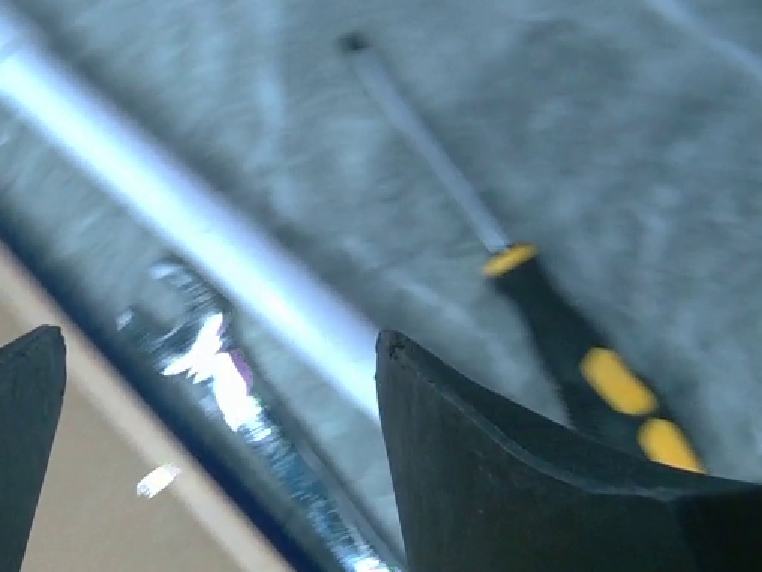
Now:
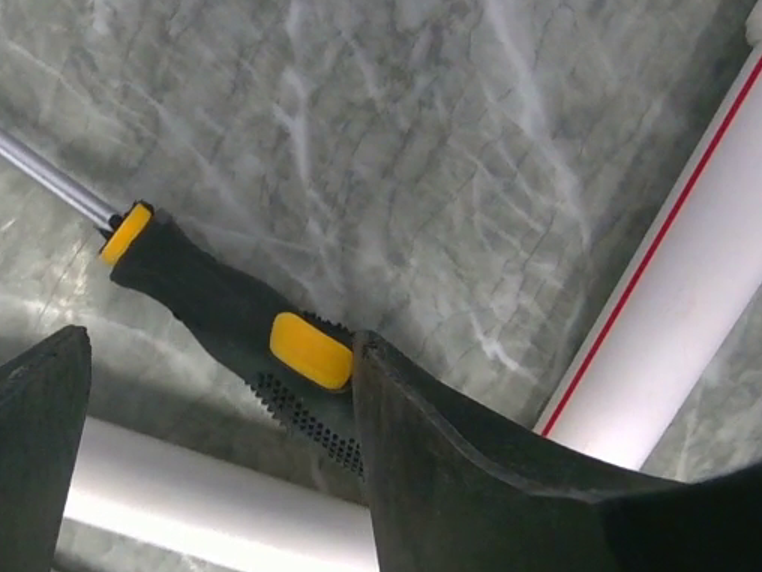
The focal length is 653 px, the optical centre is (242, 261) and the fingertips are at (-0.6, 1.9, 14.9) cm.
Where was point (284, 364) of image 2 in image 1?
[587, 383]
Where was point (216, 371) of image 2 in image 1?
[532, 379]
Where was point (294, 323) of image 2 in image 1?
[605, 359]
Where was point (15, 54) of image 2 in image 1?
[475, 126]
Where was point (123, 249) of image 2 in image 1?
[504, 271]
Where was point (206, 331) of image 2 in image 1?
[537, 346]
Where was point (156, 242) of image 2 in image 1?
[524, 273]
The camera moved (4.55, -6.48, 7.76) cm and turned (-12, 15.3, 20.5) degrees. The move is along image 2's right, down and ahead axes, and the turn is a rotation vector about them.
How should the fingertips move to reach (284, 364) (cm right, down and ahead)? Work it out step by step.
Same point in image 1: (587, 383)
Lens distortion: small
With the camera's turn undone = (587, 383) rotated by (12, -15.3, -20.5) degrees = (385, 155)
Disparity in y = 155 − 364 = -209 px
Pixels from centre = 155 − 261 = -106 px
Depth = (focal length × move down − pixels from centre × move ahead) / disparity = (653 × (-6.48) − (-106) × 7.76) / (-209) = (-4231.44 − (-822.56)) / (-209) = -3408.88 / (-209) = 16.3 cm
Right of the camera = (x − centre x) × depth / focal length = (284 − 242) × 16.3 / 653 = 1.0 cm
Down from the camera = (y − centre y) × depth / focal length = (364 − 261) × 16.3 / 653 = 2.6 cm
Offset = (right, down, depth) − fingertips = (1.0, 2.6, 16.3) − (-0.6, 1.9, 14.9) = (1.6, 0.7, 1.4) cm
Between the fingers? maybe
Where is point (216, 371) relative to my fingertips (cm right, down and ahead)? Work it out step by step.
Same point in image 1: (532, 379)
Lens distortion: small
With the camera's turn undone = (532, 379) rotated by (12, -15.3, -20.5) degrees = (341, 169)
Disparity in y = 169 − 371 = -202 px
Pixels from centre = 169 − 261 = -92 px
Depth = (focal length × move down − pixels from centre × move ahead) / disparity = (653 × (-6.48) − (-92) × 7.76) / (-202) = (-4231.44 − (-713.92)) / (-202) = -3517.52 / (-202) = 17.4 cm
Right of the camera = (x − centre x) × depth / focal length = (216 − 242) × 17.4 / 653 = -0.7 cm
Down from the camera = (y − centre y) × depth / focal length = (371 − 261) × 17.4 / 653 = 2.9 cm
Offset = (right, down, depth) − fingertips = (-0.7, 2.9, 17.4) − (-0.6, 1.9, 14.9) = (-0.1, 1.0, 2.5) cm
Between the fingers? no
